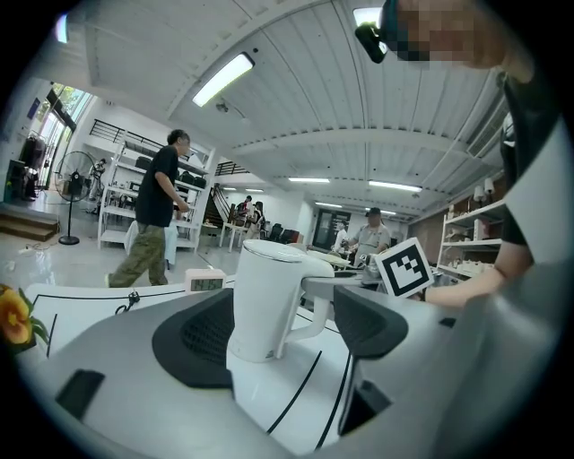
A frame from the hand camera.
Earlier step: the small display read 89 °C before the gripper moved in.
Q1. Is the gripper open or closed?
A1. Partly open, around a white object

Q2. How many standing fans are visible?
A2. There is one standing fan.

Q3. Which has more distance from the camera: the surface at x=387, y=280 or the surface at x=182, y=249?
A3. surface at x=182, y=249

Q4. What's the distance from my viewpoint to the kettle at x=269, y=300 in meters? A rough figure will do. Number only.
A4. 0.2

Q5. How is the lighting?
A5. Bright, with overhead lights

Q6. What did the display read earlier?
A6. 89 °C

